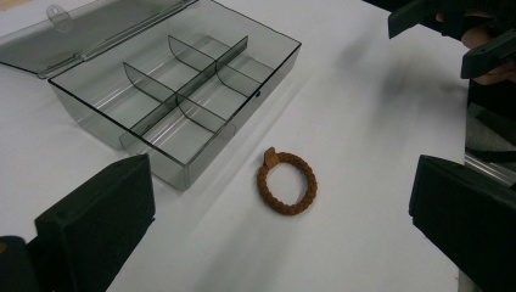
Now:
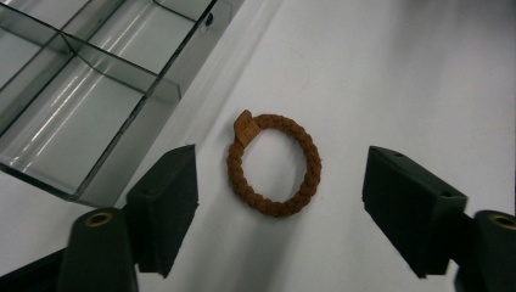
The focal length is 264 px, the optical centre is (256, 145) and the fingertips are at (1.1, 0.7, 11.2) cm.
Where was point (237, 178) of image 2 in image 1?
[263, 185]
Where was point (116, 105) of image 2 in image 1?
[194, 137]
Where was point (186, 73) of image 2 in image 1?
[240, 123]
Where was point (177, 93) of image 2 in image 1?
[233, 133]
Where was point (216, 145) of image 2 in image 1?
[250, 167]
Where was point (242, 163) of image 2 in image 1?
[266, 178]
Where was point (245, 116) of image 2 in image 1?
[271, 150]
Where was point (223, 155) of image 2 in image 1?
[254, 173]
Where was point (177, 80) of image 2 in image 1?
[236, 125]
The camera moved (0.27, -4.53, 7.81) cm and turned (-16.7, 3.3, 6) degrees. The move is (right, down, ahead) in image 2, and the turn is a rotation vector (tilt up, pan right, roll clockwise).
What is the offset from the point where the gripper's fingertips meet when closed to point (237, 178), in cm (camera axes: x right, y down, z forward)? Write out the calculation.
Match in image 1: (263, 185)
Lens distortion: small
With the camera's turn undone = (263, 185) rotated by (16.7, -3.3, -6) degrees = (248, 107)
Disparity in y = 107 − 178 = -71 px
Pixels from centre = 107 − 145 = -38 px
Depth = (focal length × move down − pixels from centre × move ahead) / disparity = (264 × (-4.53) − (-38) × 7.81) / (-71) = (-1195.92 − (-296.78)) / (-71) = -899.14 / (-71) = 12.7 cm
Right of the camera = (x − centre x) × depth / focal length = (237 − 256) × 12.7 / 264 = -0.9 cm
Down from the camera = (y − centre y) × depth / focal length = (178 − 145) × 12.7 / 264 = 1.6 cm
From the fingertips = (right, down, depth) − fingertips = (-0.9, 1.6, 12.7) − (1.1, 0.7, 11.2) = (-2.0, 0.9, 1.5) cm
Is that point where the fingertips would close? maybe
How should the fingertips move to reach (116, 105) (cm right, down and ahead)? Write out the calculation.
Match in image 1: (194, 137)
Lens distortion: small
With the camera's turn undone = (194, 137) rotated by (16.7, -3.3, -6) degrees = (169, 64)
Disparity in x = 169 − 116 = 53 px
Pixels from centre = 169 − 256 = -87 px
Depth = (focal length × move right − pixels from centre × move ahead) / disparity = (264 × 0.27 − (-87) × 7.81) / 53 = (71.28 − (-679.47)) / 53 = 750.75 / 53 = 14.2 cm
Right of the camera = (x − centre x) × depth / focal length = (116 − 256) × 14.2 / 264 = -7.5 cm
Down from the camera = (y − centre y) × depth / focal length = (105 − 145) × 14.2 / 264 = -2.2 cm
From the fingertips = (right, down, depth) − fingertips = (-7.5, -2.2, 14.2) − (1.1, 0.7, 11.2) = (-8.6, -2.9, 3.0) cm
Is that point where the fingertips would close? no
